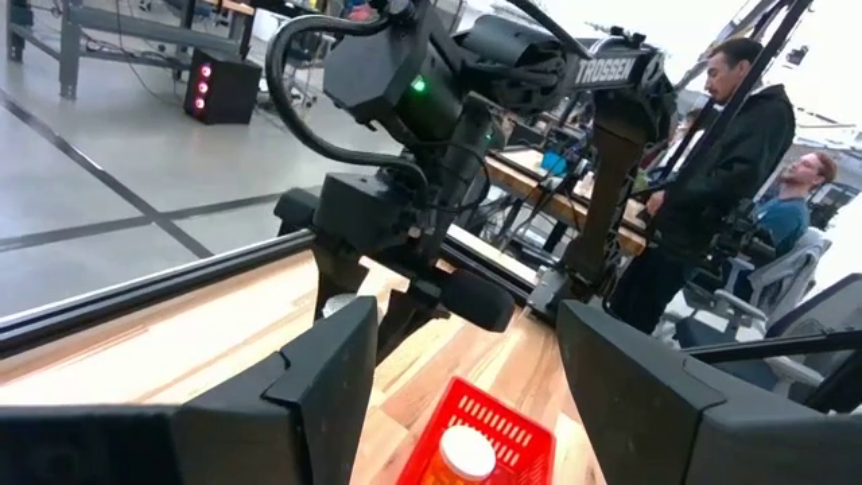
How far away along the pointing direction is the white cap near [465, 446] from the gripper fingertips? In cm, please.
~17.5 cm
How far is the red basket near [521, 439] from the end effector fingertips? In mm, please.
~361 mm
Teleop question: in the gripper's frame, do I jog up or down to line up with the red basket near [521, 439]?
down
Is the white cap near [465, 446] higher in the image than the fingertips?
no
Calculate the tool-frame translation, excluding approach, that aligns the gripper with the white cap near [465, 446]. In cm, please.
right 1.5 cm and down 21.3 cm
